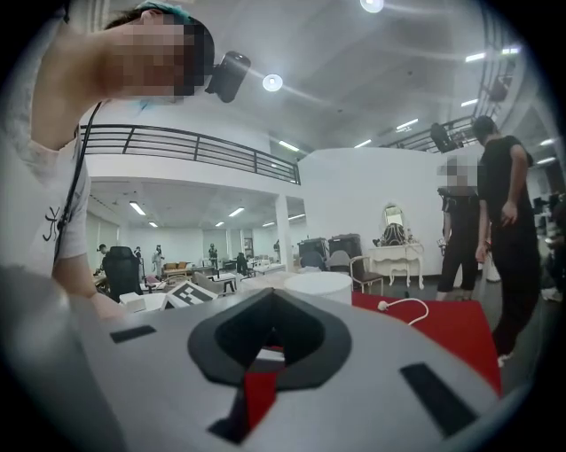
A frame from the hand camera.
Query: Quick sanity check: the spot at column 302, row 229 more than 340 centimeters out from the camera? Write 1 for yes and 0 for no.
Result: 1
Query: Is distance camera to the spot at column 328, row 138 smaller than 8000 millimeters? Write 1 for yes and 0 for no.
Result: 1
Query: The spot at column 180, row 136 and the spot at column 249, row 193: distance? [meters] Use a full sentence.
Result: Measured point to point, the spot at column 180, row 136 and the spot at column 249, row 193 are 1.989 meters apart.
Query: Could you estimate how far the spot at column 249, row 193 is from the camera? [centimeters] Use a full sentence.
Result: The camera is separated from the spot at column 249, row 193 by 301.3 centimeters.
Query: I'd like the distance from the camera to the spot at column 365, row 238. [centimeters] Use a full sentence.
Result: Along the camera's viewing axis, the spot at column 365, row 238 is 236.9 centimeters out.
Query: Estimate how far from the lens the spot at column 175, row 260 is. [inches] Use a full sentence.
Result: The spot at column 175, row 260 is at a depth of 174.3 inches.
